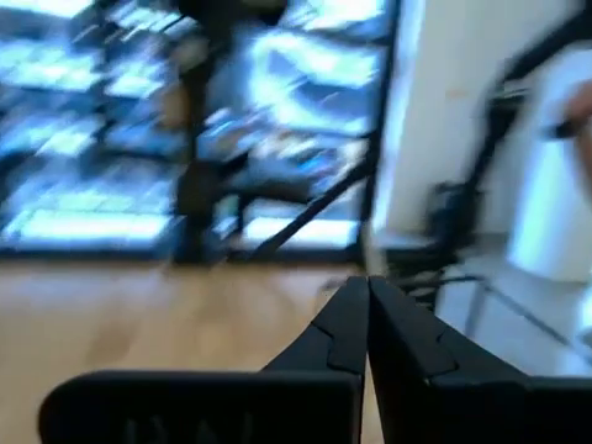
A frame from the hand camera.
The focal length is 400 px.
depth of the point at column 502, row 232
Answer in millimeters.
I'd say 2937 millimeters.
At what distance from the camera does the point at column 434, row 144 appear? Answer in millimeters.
2721 millimeters, roughly.
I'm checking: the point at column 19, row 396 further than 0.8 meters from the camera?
no
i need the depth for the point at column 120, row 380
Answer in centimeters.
The point at column 120, row 380 sits about 3.7 centimeters away.
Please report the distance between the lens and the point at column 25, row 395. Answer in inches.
Somewhere near 18.2 inches.
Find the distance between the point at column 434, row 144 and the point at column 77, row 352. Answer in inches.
103.0 inches
